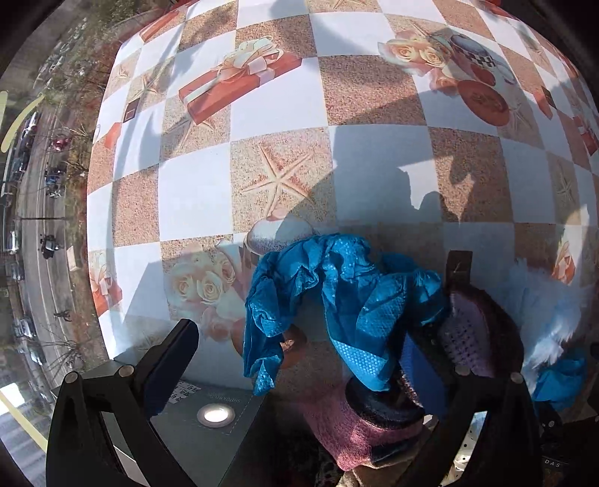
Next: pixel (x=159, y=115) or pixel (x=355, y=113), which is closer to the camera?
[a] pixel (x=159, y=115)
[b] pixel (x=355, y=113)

b

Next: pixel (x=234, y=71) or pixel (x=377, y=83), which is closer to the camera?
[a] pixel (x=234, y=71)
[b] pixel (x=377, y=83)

b

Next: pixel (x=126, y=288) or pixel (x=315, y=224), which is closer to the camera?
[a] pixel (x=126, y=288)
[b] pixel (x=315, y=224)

b

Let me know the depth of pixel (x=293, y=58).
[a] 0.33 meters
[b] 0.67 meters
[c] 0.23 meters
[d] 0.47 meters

c

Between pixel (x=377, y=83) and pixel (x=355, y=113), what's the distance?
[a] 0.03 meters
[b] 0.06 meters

b

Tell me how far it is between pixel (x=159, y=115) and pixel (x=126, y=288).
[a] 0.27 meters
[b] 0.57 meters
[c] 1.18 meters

a

